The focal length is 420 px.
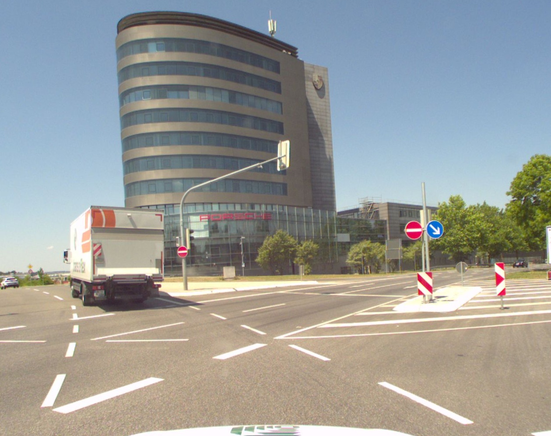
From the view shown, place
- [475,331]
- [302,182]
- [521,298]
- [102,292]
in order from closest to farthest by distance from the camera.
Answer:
[475,331], [102,292], [521,298], [302,182]

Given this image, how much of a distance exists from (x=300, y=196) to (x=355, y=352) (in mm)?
70598

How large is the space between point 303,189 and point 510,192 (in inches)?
1344

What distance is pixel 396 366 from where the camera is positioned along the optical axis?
6.22 meters

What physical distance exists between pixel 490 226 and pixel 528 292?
2720 inches

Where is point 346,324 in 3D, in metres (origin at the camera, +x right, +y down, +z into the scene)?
(1.83, 2.76, 10.92)

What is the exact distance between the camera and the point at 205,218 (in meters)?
54.5

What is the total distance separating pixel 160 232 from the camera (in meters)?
15.0

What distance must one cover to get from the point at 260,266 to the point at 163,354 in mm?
49975

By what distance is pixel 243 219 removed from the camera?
2186 inches

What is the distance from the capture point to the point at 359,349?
7665 mm

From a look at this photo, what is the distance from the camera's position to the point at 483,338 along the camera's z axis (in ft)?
27.6

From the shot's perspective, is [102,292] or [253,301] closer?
[102,292]

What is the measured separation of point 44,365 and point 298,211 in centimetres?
7091

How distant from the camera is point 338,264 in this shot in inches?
2901

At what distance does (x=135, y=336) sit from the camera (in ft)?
30.6

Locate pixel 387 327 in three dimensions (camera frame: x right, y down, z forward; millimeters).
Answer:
(2704, 2640, 10194)

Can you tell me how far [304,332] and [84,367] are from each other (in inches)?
193

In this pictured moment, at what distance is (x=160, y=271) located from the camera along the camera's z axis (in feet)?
48.5

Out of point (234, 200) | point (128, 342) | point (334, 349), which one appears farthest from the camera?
point (234, 200)

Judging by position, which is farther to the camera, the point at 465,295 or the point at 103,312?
the point at 465,295

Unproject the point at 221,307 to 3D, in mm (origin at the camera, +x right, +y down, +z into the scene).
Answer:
(-2059, 3335, 15692)

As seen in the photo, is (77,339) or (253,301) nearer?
(77,339)
